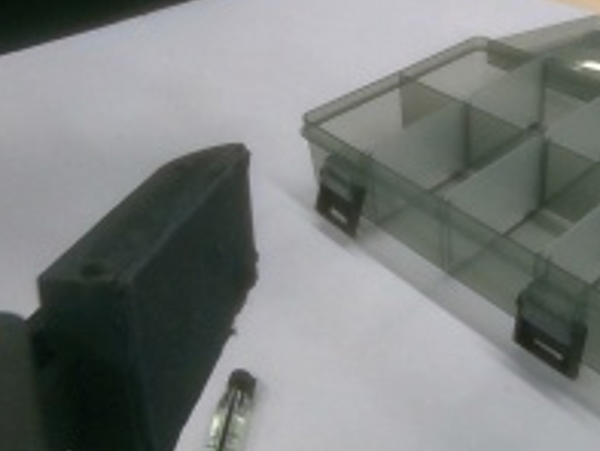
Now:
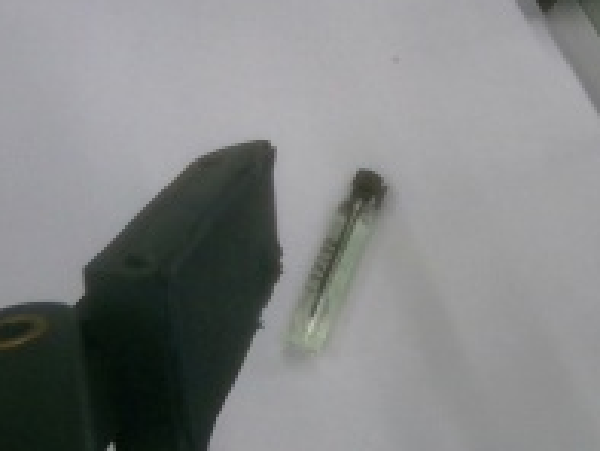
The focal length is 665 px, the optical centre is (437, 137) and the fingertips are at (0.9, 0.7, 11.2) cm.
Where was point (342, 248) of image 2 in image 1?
[228, 436]
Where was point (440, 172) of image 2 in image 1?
[298, 360]
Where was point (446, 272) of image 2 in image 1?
[319, 426]
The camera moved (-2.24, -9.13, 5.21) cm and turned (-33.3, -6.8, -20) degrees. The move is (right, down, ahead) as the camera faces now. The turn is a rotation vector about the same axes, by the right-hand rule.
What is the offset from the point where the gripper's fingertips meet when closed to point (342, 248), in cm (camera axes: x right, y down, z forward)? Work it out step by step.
Match in image 1: (228, 436)
Lens distortion: small
Without the rotation = (228, 436) rotated by (33.3, 6.8, 20) degrees = (304, -33)
Shift in y = -33 - 248 = -281 px
Pixels from centre = -33 - 137 = -170 px
Depth = (focal length * move down - pixels from centre * move ahead) / shift = (665 * (-9.13) - (-170) * 5.21) / (-281) = (-6071.45 - (-885.7)) / (-281) = -5185.75 / (-281) = 18.5 cm
Right of the camera = (x - centre x) * depth / focal length = (342 - 437) * 18.5 / 665 = -2.6 cm
Down from the camera = (y - centre y) * depth / focal length = (248 - 137) * 18.5 / 665 = 3.1 cm
Offset = (right, down, depth) - fingertips = (-2.6, 3.1, 18.5) - (0.9, 0.7, 11.2) = (-3.5, 2.4, 7.3) cm
If I closed now, would that point be between the fingertips? no
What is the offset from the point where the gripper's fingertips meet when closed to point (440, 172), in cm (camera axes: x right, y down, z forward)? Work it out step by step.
Match in image 1: (298, 360)
Lens distortion: small
Without the rotation = (298, 360) rotated by (33.3, 6.8, 20) degrees = (381, -78)
Shift in y = -78 - 172 = -250 px
Pixels from centre = -78 - 137 = -215 px
Depth = (focal length * move down - pixels from centre * move ahead) / shift = (665 * (-9.13) - (-215) * 5.21) / (-250) = (-6071.45 - (-1120.15)) / (-250) = -4951.3 / (-250) = 19.8 cm
Right of the camera = (x - centre x) * depth / focal length = (440 - 437) * 19.8 / 665 = 0.1 cm
Down from the camera = (y - centre y) * depth / focal length = (172 - 137) * 19.8 / 665 = 1.0 cm
Offset = (right, down, depth) - fingertips = (0.1, 1.0, 19.8) - (0.9, 0.7, 11.2) = (-0.8, 0.3, 8.6) cm
If I closed now, would that point be between the fingertips? no
